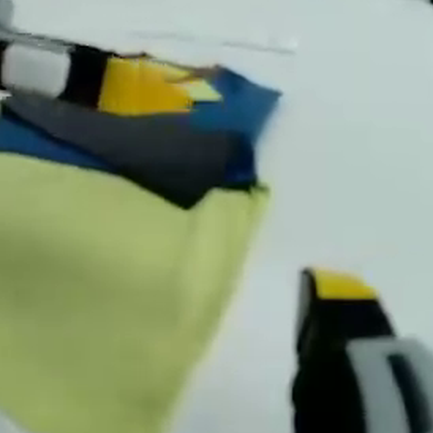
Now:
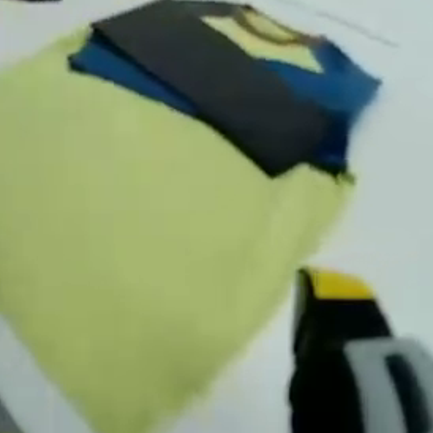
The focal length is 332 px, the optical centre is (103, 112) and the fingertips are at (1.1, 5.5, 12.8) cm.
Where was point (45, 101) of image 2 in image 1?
out of view
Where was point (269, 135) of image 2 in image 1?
[177, 171]
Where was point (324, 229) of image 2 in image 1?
[245, 245]
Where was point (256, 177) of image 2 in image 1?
[172, 213]
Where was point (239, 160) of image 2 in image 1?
[153, 201]
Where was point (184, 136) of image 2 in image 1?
[98, 190]
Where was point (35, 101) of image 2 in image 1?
out of view
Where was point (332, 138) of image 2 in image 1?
[239, 157]
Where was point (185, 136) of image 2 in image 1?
[99, 190]
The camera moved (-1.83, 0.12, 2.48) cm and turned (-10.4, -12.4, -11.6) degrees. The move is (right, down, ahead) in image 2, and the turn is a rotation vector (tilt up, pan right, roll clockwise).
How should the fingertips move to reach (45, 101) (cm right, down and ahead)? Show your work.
In image 1: out of view, so can't triangulate
Depth ≈ 33.5 cm
Right of the camera = (x - centre x) · depth / focal length = (45 - 103) · 33.5 / 332 = -5.9 cm
Down from the camera = (y - centre y) · depth / focal length = (101 - 112) · 33.5 / 332 = -1.1 cm
Offset = (right, down, depth) - fingertips = (-5.9, -1.1, 33.5) - (1.1, 5.5, 12.8) = (-7.0, -6.6, 20.7) cm
Between the fingers? no
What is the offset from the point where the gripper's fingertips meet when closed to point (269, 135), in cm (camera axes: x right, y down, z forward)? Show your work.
In image 1: (177, 171)
Lens distortion: too large to triangulate
Depth ≈ 25.3 cm
Right of the camera ≈ 13.9 cm
Down from the camera ≈ 1.9 cm
Offset = (right, down, depth) - fingertips = (13.9, 1.9, 25.3) - (1.1, 5.5, 12.8) = (12.8, -3.6, 12.5) cm
Between the fingers? no
